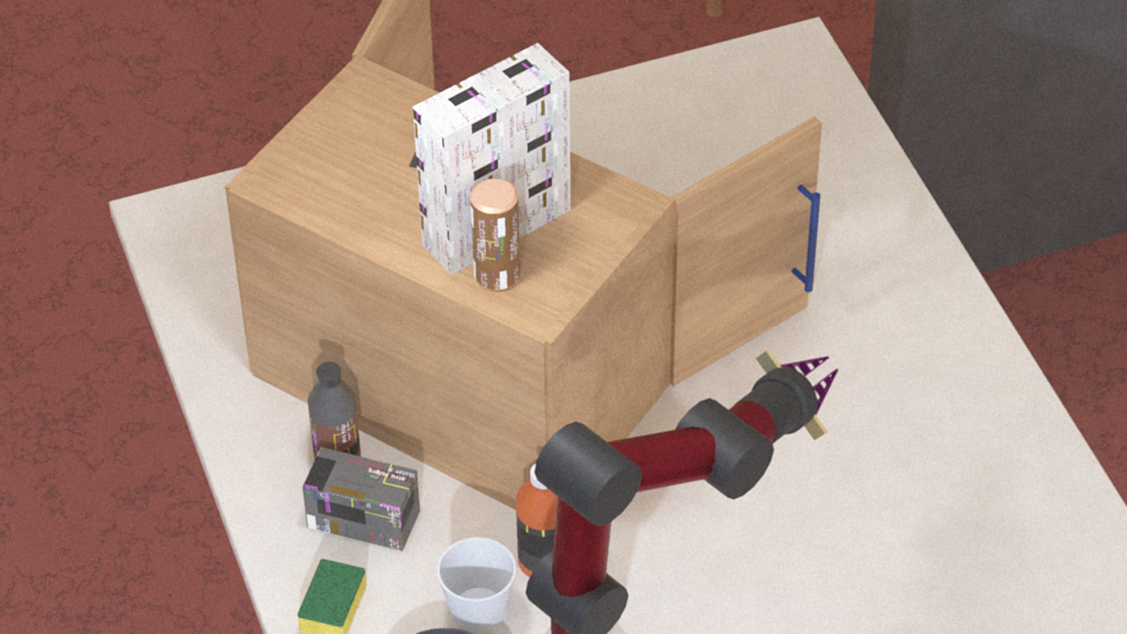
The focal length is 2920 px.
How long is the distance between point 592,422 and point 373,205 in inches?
14.47

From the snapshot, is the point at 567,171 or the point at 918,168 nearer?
the point at 567,171

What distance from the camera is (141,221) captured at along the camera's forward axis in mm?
3849

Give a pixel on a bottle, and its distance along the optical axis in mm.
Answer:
[333,412], 3466 mm

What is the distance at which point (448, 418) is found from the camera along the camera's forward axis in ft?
11.397

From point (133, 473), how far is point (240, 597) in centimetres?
30.4

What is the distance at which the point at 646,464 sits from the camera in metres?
3.084

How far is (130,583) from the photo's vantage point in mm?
4430

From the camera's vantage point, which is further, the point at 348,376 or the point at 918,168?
the point at 918,168

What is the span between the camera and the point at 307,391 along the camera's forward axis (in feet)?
11.870

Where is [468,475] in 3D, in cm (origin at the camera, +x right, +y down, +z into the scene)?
(-11.5, 19.2, 353.4)

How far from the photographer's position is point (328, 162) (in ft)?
11.315

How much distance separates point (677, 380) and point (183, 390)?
618 millimetres

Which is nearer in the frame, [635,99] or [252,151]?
[635,99]

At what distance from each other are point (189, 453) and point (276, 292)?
1144 mm

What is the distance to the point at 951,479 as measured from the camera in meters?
3.549

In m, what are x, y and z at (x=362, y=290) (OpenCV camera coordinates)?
(-0.234, -0.030, 3.397)

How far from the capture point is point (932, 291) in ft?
12.317
